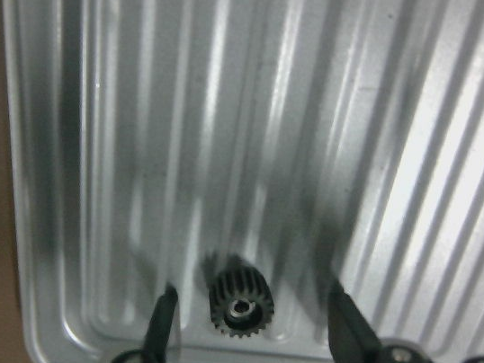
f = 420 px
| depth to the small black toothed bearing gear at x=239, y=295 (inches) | 5 |
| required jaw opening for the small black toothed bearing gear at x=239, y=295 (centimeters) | 2 |
